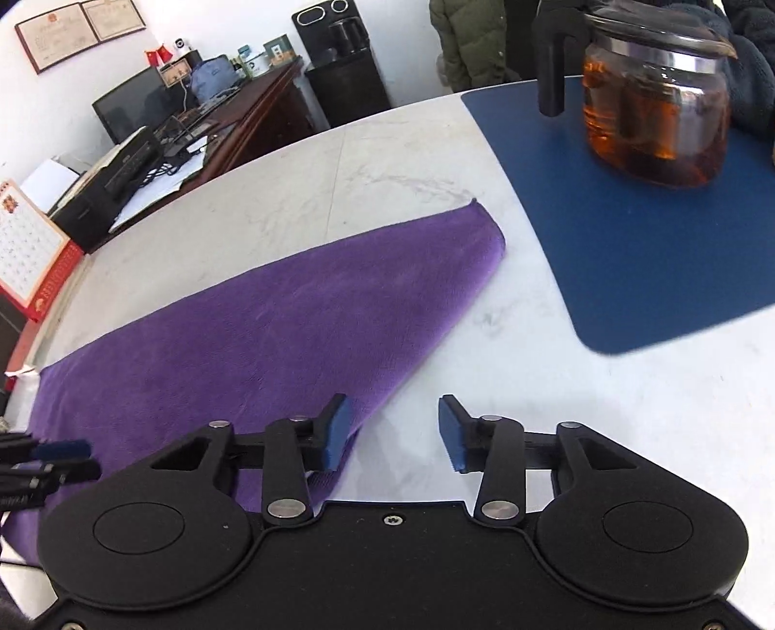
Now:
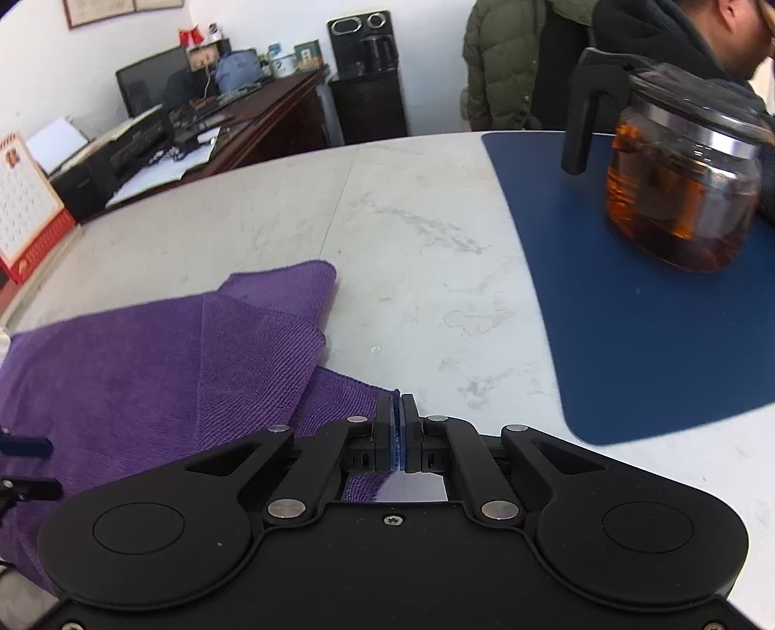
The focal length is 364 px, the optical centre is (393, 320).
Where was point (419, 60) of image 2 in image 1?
[389, 35]
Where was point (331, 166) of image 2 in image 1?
[323, 148]
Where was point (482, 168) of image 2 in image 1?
[466, 125]
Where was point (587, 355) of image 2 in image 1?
[589, 275]
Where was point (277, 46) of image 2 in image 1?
[247, 48]
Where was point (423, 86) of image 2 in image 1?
[398, 60]
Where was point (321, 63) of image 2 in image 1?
[293, 55]
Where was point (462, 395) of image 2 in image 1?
[479, 327]
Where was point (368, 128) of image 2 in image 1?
[352, 109]
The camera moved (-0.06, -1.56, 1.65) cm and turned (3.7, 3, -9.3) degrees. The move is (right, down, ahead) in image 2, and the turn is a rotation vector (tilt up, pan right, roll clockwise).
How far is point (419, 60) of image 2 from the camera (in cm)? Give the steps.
Same point in image 1: (389, 35)
Lens distortion: too large to triangulate
Depth ≈ 147.0 cm
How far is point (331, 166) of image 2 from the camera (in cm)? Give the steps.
Same point in image 1: (323, 148)
Lens distortion: too large to triangulate
Depth ≈ 40.4 cm
